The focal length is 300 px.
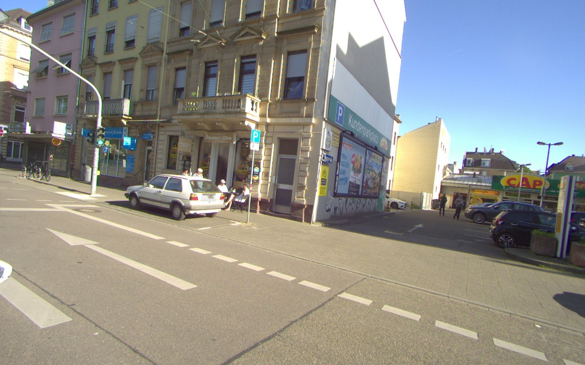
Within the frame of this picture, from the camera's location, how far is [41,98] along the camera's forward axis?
25.4 metres

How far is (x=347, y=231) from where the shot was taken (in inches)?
459

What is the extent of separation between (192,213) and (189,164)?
6540 millimetres

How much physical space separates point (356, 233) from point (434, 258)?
339 centimetres

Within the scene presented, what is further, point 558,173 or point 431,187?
point 558,173

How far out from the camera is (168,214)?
10.9 metres

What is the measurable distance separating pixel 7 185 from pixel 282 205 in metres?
13.5

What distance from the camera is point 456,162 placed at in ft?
233

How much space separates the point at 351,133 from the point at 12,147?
4419cm

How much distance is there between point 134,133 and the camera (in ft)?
60.6

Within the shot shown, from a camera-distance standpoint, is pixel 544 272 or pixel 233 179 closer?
pixel 544 272

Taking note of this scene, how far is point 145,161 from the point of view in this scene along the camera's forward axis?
740 inches

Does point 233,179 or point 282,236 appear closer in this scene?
point 282,236

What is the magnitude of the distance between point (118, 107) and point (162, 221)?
479 inches

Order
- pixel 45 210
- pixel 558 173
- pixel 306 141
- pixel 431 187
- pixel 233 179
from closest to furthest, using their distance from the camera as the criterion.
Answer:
pixel 45 210 → pixel 306 141 → pixel 233 179 → pixel 431 187 → pixel 558 173

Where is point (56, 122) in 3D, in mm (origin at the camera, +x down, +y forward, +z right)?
(-5227, 23792, -18749)

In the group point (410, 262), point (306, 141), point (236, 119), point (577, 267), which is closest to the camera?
point (410, 262)

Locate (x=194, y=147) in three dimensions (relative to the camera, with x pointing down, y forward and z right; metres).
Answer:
(-2.16, 15.65, -5.19)

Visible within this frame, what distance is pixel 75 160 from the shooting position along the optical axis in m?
22.1

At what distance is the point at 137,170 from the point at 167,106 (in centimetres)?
448

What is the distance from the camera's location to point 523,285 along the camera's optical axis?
6530 millimetres

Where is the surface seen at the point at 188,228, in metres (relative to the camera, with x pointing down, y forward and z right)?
(1.10, 9.11, -3.21)

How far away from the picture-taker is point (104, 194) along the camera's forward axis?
14946 millimetres
